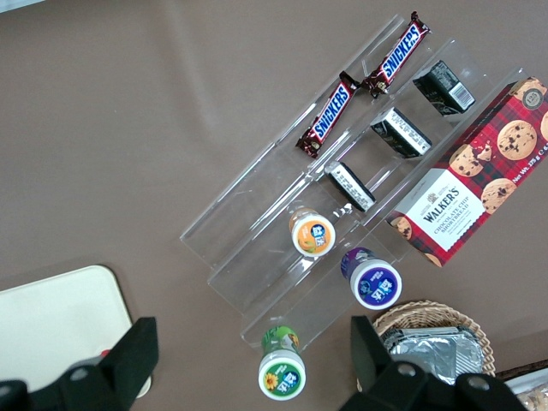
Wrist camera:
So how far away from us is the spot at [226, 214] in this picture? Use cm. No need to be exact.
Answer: Approx. 57cm.
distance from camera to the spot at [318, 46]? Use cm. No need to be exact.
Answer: Approx. 55cm.
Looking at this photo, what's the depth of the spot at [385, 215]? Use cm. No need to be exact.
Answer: Approx. 52cm.
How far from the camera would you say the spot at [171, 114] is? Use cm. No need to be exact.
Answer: Approx. 55cm.
